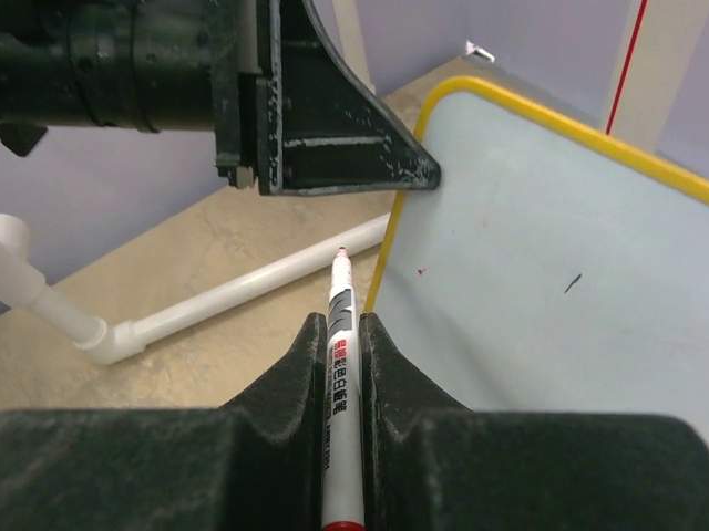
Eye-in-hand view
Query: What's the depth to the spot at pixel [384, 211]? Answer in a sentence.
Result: The estimated depth of the spot at pixel [384, 211] from the camera is 53.0 centimeters.
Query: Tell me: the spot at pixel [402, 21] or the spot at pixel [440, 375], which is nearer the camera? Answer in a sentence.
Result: Measured from the camera, the closer of the spot at pixel [402, 21] and the spot at pixel [440, 375] is the spot at pixel [440, 375].
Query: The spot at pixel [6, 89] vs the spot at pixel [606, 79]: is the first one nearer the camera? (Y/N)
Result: Y
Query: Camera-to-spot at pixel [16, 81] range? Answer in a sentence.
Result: From the lens, the spot at pixel [16, 81] is about 19.1 centimeters away.
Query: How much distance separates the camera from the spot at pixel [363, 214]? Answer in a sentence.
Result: The z-distance from the camera to the spot at pixel [363, 214] is 53.3 centimeters.
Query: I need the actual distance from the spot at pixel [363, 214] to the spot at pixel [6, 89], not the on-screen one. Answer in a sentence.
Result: From the spot at pixel [363, 214] to the spot at pixel [6, 89] it is 37.3 centimeters.
